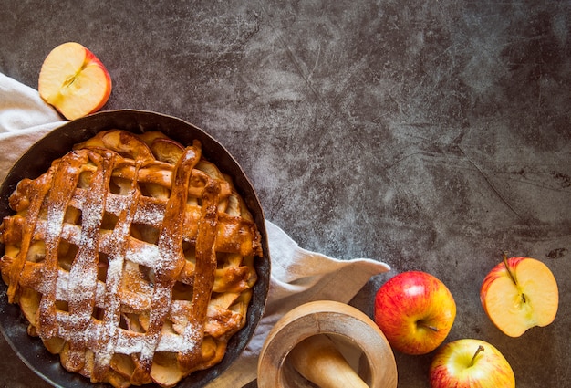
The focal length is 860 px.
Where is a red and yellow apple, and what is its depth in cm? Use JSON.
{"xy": [414, 311], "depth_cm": 73.8}
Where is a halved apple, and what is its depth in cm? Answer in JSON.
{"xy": [520, 295], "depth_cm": 76.9}
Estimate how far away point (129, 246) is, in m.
0.681
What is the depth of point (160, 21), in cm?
79.6
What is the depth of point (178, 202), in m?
0.679
